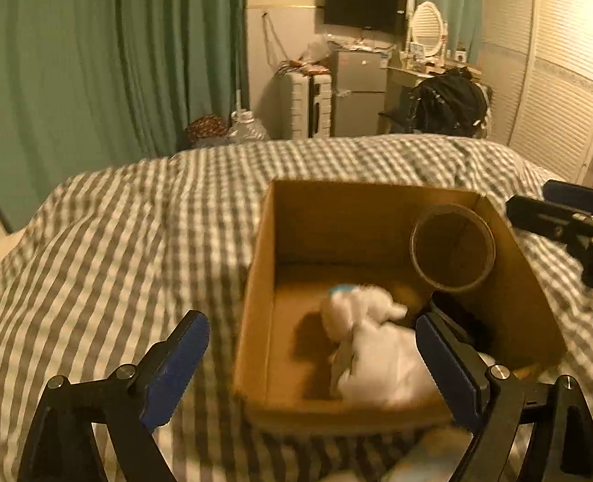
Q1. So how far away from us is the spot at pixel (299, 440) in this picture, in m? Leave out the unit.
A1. 0.178

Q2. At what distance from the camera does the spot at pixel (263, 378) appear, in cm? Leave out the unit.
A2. 19.2

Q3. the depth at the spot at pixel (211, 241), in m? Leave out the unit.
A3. 0.299

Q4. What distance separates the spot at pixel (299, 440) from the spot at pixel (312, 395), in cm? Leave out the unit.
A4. 4.0

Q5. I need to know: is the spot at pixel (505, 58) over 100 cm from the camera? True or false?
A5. True.

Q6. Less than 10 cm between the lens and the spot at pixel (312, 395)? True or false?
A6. False.

